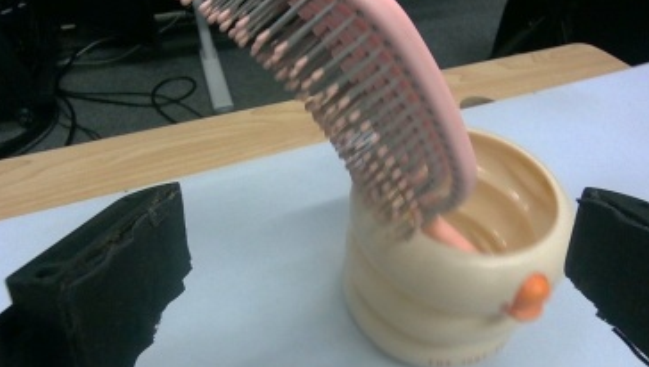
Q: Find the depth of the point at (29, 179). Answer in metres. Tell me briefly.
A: The camera is 0.327 m from the point at (29, 179).
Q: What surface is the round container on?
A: A white sheet on a wooden table
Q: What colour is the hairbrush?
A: The hairbrush is pink with grey bristles.
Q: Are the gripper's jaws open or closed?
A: Open
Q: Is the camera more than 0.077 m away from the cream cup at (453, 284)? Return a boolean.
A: True
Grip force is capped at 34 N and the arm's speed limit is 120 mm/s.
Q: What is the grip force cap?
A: The grip force is capped at 34 N.
